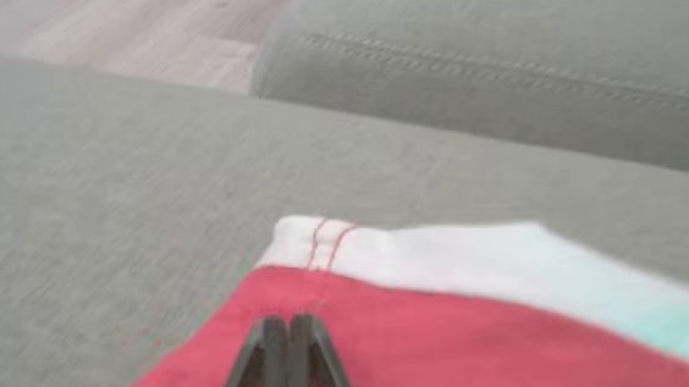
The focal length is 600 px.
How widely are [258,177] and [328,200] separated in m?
0.026

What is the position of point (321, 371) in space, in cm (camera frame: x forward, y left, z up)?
(10.4, 0.4, -3.1)

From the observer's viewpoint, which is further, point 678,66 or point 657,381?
point 678,66

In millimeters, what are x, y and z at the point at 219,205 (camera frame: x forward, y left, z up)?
(186, 39, -4)

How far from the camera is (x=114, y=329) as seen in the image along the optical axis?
0.141m

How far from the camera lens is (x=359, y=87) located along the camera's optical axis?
15.56 inches

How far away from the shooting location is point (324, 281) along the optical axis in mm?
160

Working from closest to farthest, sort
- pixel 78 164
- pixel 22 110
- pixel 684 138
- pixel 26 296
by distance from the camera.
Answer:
pixel 26 296, pixel 78 164, pixel 22 110, pixel 684 138

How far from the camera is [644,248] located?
17.9 cm

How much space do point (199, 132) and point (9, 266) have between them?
8.8 cm

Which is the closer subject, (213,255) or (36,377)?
(36,377)

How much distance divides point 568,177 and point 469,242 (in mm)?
54

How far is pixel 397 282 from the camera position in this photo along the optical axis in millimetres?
162

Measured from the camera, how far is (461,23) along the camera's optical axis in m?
0.391

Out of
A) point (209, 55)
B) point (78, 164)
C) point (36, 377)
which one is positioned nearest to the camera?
point (36, 377)

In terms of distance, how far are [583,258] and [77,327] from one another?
0.137 meters

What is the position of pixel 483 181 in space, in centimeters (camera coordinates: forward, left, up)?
(20.4, -4.4, 0.3)

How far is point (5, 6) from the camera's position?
4.184 ft

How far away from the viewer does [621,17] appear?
1.243 ft

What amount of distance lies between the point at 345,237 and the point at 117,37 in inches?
44.17

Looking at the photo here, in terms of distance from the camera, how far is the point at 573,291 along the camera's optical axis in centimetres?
16.2

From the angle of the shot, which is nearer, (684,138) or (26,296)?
(26,296)

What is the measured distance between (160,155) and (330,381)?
13.5cm
